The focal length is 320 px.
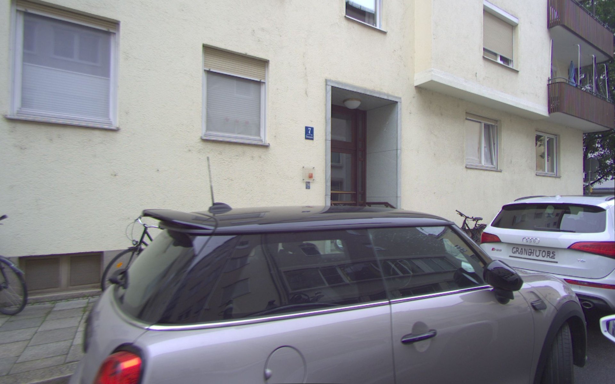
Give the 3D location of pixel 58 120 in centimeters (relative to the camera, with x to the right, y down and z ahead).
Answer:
(-338, -95, 424)

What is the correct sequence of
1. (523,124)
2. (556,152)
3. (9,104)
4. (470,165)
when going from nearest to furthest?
(9,104), (470,165), (523,124), (556,152)

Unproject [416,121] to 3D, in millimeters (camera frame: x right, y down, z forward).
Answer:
(2702, -1760, 7966)

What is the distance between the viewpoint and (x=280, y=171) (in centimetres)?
596

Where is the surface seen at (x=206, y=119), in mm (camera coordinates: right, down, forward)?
(-1779, -1243, 5440)

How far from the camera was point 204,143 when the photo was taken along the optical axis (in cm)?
523

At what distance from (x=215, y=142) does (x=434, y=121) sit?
5.80 m

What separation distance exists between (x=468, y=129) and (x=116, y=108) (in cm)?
902

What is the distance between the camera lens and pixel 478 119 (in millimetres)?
9615

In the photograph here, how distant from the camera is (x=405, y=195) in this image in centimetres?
776

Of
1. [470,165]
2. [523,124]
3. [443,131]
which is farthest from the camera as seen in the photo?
[523,124]

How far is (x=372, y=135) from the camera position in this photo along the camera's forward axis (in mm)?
7980

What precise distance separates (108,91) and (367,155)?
223 inches

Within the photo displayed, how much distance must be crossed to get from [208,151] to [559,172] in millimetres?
13178

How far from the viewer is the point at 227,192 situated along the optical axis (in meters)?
5.45

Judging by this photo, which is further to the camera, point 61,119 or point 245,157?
point 245,157

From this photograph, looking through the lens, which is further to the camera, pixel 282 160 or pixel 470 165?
pixel 470 165

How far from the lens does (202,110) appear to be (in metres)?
5.36

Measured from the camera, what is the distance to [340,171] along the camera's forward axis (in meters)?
9.30

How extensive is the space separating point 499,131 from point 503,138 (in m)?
0.31

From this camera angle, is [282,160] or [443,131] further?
[443,131]

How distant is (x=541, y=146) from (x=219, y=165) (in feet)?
39.5

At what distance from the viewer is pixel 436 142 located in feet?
27.3
